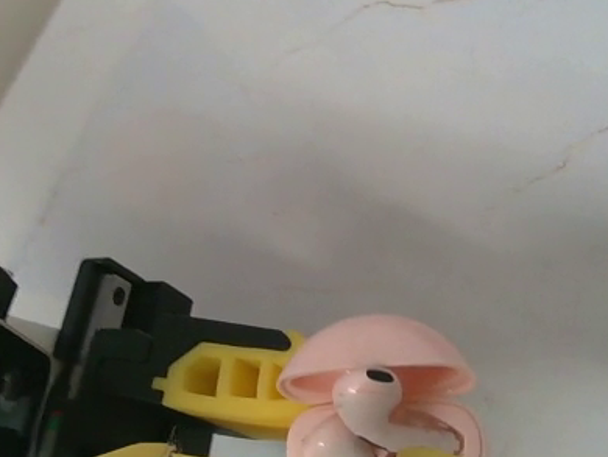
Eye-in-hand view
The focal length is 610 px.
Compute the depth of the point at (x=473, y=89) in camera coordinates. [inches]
I'd estimate 11.3 inches.

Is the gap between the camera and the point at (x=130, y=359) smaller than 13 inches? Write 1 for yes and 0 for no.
1

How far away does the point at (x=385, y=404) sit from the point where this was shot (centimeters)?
Estimated at 13.9 centimeters.

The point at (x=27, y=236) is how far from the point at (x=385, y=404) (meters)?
It comes to 0.416 meters.

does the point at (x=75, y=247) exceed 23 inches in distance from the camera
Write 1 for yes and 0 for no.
0

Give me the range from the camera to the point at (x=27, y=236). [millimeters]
Roughly 478 millimeters from the viewpoint.

